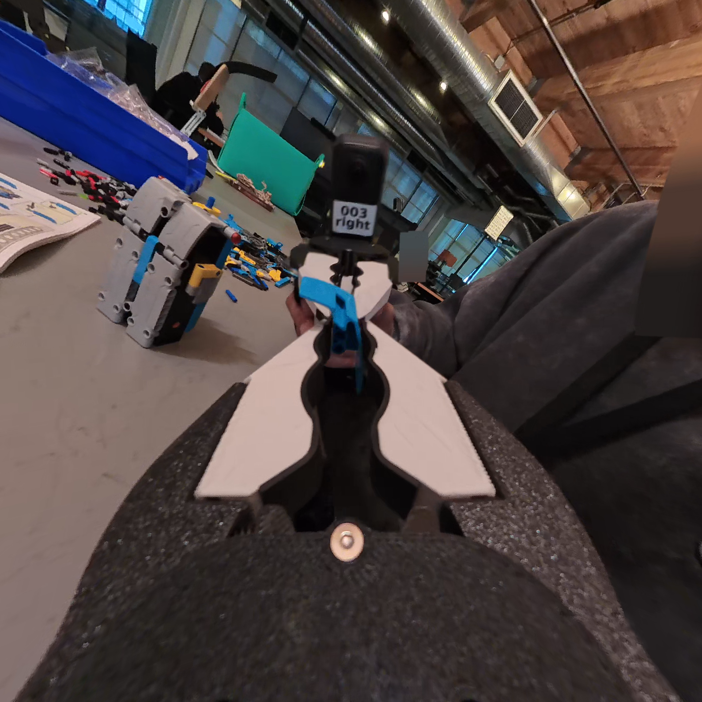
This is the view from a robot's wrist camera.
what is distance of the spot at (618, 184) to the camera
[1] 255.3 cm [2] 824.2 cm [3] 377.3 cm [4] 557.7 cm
[3]
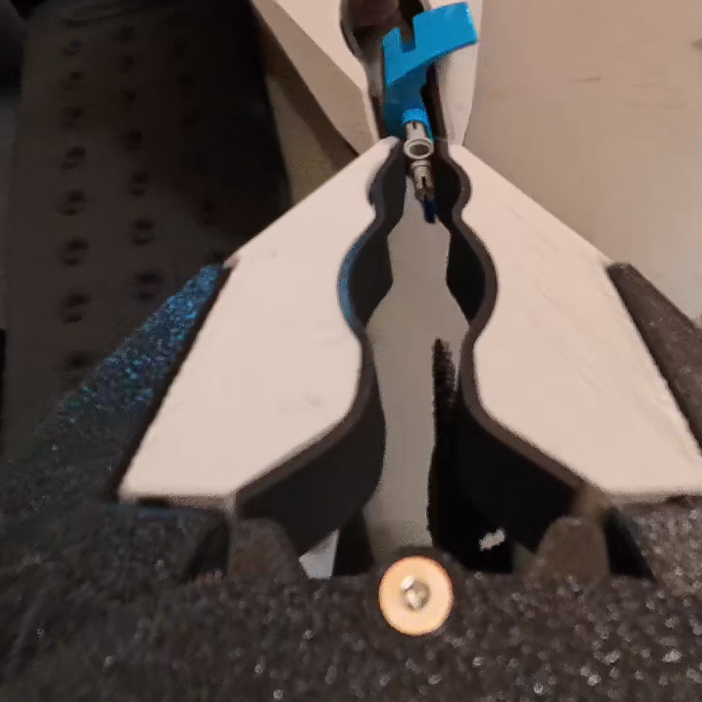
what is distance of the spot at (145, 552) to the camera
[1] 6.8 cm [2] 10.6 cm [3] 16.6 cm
[1]
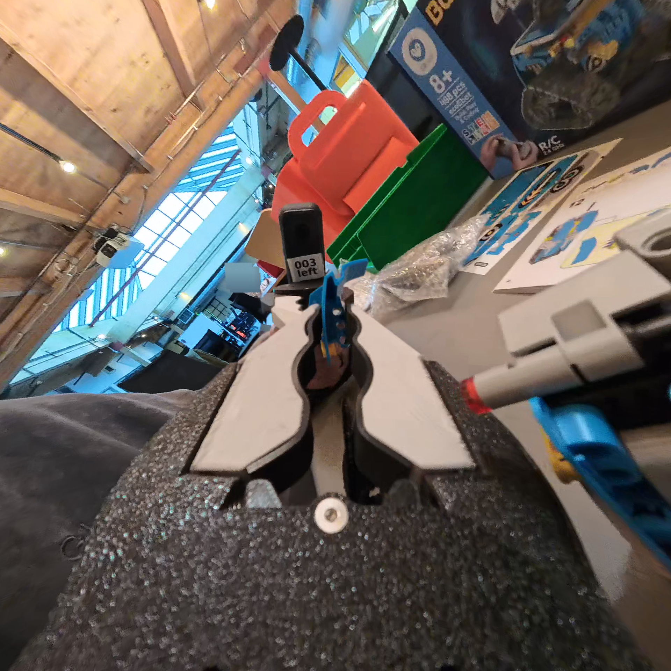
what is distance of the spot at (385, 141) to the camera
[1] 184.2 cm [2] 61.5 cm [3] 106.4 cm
[2]
